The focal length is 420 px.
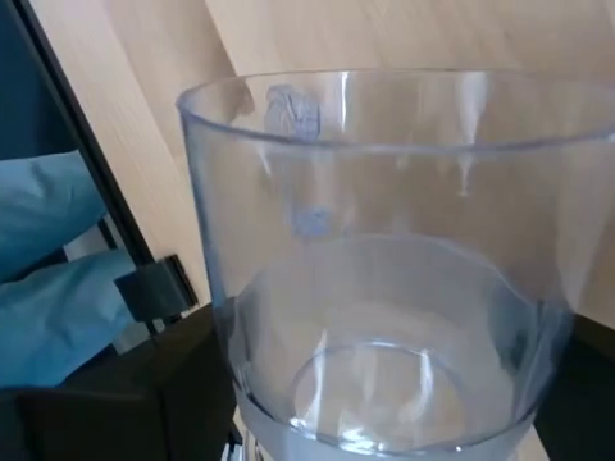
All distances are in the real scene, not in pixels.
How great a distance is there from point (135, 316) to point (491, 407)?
0.573 ft

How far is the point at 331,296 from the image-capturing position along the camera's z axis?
0.209 feet

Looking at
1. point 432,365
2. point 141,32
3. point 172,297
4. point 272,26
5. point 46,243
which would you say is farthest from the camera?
point 46,243

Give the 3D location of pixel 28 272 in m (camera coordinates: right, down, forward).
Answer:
(-0.412, 0.062, 0.636)

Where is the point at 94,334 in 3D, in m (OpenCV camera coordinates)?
(-0.301, 0.148, 0.603)

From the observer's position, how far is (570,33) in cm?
7.7

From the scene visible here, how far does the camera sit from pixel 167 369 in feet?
0.209

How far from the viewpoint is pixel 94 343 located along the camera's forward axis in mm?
610

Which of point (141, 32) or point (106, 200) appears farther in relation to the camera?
point (106, 200)

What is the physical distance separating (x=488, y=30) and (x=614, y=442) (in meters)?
0.081

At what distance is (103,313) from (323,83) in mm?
597

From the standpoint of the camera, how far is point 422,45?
3.71 inches

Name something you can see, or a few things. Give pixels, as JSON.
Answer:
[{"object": "clear glass", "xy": [402, 256]}]

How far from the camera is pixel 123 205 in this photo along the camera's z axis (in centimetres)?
19.4

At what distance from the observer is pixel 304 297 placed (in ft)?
0.213

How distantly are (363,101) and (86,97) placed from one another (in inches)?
5.25

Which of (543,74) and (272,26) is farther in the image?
(272,26)

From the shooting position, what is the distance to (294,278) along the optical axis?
0.212 ft
